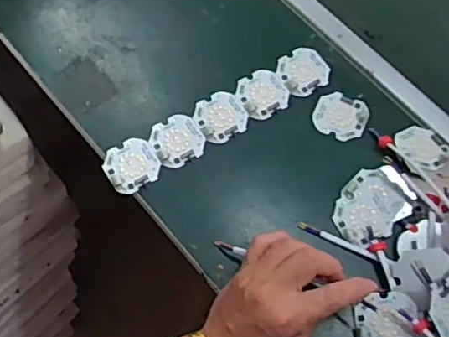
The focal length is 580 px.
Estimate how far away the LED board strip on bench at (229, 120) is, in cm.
54.3
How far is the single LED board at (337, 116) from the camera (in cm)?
54.4
